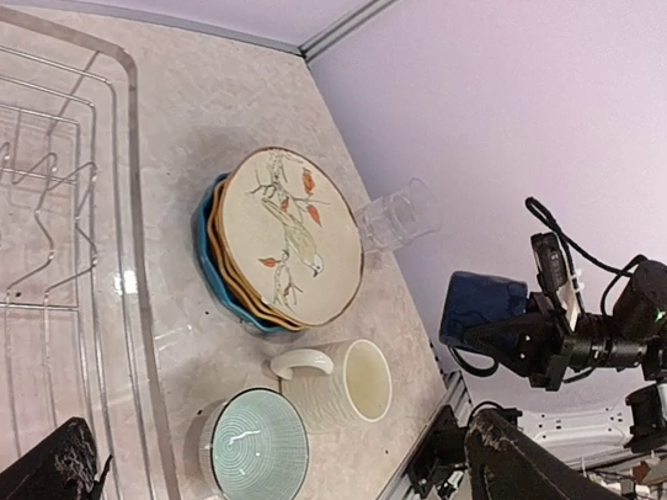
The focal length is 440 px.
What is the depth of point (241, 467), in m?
0.36
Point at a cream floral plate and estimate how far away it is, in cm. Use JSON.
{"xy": [288, 232], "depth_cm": 47.3}
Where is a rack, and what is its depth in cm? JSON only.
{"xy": [17, 322], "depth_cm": 28.6}
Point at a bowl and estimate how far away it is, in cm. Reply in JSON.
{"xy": [252, 441], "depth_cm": 37.6}
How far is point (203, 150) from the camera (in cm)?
51.0
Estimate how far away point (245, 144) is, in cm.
57.3
